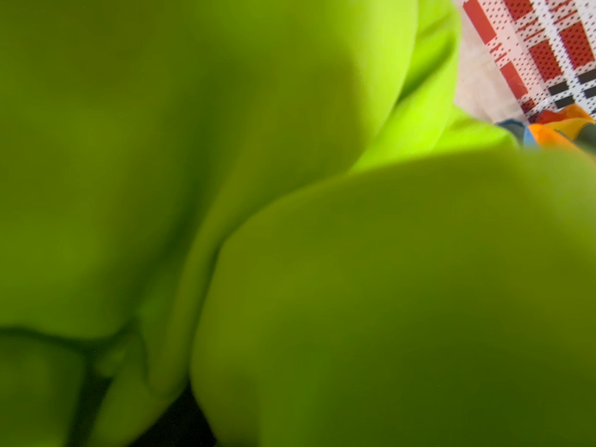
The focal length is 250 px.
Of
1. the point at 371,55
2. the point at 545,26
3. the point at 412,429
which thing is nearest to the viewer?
the point at 412,429

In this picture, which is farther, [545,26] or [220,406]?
[545,26]

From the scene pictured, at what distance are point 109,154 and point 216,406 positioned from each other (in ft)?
0.184

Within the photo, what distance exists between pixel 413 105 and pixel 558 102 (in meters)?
0.535

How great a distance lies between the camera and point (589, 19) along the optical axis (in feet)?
0.985

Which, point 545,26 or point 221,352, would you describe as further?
point 545,26

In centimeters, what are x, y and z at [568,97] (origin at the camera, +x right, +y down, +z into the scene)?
(44.2, -19.2, 38.1)

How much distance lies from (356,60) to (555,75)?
0.526 metres

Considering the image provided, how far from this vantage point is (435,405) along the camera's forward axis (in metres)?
0.040

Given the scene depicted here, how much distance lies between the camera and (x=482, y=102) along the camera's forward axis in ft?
0.933

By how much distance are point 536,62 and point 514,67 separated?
0.026m

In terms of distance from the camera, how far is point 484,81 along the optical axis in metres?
0.297

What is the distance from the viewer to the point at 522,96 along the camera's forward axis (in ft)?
1.314

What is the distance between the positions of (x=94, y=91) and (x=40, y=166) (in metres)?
0.018

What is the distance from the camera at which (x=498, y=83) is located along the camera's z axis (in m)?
0.321

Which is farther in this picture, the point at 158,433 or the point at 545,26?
the point at 545,26

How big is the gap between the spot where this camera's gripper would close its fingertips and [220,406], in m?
0.047

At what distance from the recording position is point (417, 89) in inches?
3.03

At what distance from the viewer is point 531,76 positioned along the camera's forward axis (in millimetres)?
378

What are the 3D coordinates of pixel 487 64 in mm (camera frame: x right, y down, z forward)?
(246, -193, 308)

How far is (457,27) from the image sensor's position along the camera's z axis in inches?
3.23

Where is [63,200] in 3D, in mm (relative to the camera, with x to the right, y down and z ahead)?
(-50, -5, 56)

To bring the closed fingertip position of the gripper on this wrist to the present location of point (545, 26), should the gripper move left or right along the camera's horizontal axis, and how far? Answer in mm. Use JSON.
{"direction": "right", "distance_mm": 339}

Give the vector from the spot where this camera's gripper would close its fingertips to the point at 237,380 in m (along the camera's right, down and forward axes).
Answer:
(-0.017, -0.020, -0.042)

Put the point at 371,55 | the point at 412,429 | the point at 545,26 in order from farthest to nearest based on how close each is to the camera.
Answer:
the point at 545,26 → the point at 371,55 → the point at 412,429

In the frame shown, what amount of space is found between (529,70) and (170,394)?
57.1cm
